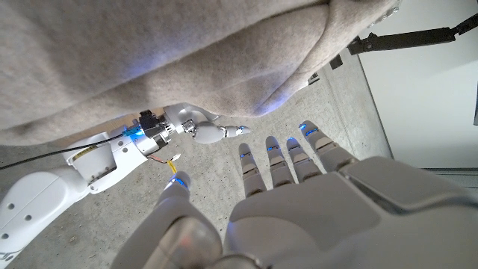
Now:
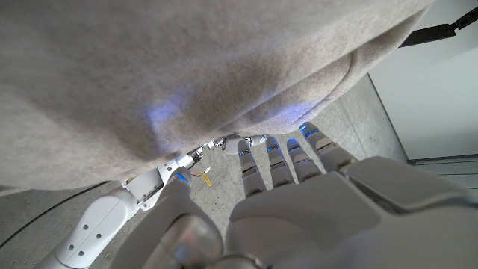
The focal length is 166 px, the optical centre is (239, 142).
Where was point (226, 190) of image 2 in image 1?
[209, 182]
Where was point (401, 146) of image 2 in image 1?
[391, 154]
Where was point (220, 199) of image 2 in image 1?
[202, 190]
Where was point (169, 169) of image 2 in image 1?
[125, 150]
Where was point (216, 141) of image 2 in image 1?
[186, 126]
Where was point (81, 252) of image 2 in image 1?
[6, 235]
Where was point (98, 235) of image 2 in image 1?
[28, 217]
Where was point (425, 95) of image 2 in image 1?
[419, 105]
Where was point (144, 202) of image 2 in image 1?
[91, 184]
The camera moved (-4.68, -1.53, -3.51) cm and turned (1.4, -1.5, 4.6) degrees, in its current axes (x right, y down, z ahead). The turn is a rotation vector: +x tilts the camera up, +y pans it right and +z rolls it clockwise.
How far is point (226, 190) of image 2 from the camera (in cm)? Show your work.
In image 1: (209, 182)
Lens distortion: small
Corrected for the turn = (209, 182) rotated by (-1.4, 1.5, -4.6) degrees = (217, 188)
Parallax in x = 217 − 226 = -9 px, too small to triangulate
Depth by eye ≈ 85.8 cm
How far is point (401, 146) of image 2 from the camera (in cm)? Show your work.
In image 1: (391, 154)
Lens distortion: small
Corrected for the turn = (391, 154) rotated by (-1.4, 1.5, -4.6) degrees = (400, 146)
Parallax in x = 400 − 401 = -1 px, too small to triangulate
Depth by eye ≈ 190.9 cm
